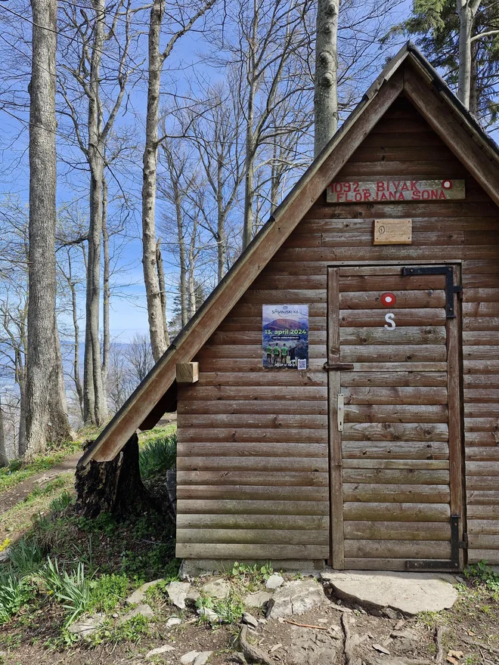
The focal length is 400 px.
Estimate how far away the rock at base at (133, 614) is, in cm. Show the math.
Edge pixels: (119, 619), (154, 614)
Real span ≈ 32.9 cm
Span in pixels = √((154 - 119)² + (619 - 614)²) = 35 px
Depth = focal length · real span / span in pixels = 400 · 32.9 / 35 = 376.0 cm
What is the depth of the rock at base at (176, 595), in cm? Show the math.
Edge pixels: (180, 581), (180, 609)
Real span ≈ 27.1 cm
Span in pixels = 609 - 581 = 28 px
Depth = focal length · real span / span in pixels = 400 · 27.1 / 28 = 387.1 cm
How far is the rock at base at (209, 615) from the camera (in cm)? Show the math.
Edge pixels: (199, 608), (218, 621)
Real span ≈ 20.8 cm
Span in pixels = √((218 - 199)² + (621 - 608)²) = 23 px
Depth = focal length · real span / span in pixels = 400 · 20.8 / 23 = 361.7 cm
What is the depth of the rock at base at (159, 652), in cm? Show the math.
Edge pixels: (145, 657), (174, 647)
Real span ≈ 25.9 cm
Span in pixels = √((174 - 145)² + (657 - 647)²) = 31 px
Depth = focal length · real span / span in pixels = 400 · 25.9 / 31 = 334.2 cm
